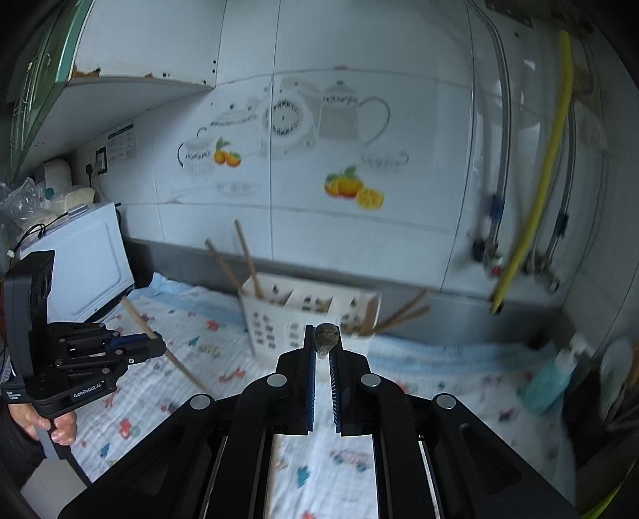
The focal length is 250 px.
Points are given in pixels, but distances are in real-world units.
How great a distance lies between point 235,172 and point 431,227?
0.37m

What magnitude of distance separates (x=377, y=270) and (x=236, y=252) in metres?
0.29

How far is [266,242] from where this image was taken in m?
0.48

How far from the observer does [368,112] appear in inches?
12.51

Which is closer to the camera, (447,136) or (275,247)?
(447,136)

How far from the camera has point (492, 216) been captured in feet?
1.01

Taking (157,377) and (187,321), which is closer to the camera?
(157,377)

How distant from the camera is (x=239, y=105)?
1.170ft

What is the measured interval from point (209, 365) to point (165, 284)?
302 mm

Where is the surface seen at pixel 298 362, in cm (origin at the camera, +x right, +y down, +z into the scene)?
(-0.8, 3.5, 9.1)

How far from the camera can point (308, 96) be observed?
12.82 inches

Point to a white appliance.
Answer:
[88,255]

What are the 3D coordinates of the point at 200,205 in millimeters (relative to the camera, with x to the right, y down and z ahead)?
(-257, -143, 478)

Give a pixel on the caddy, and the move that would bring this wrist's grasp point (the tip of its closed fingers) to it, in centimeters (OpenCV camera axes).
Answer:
[279,331], offset (-5.8, 4.9, 21.5)

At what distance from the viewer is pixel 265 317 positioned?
33.9cm

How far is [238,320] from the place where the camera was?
0.49 meters

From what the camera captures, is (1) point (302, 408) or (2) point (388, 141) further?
(2) point (388, 141)

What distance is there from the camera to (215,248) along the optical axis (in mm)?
519

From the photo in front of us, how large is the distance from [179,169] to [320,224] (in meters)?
0.34
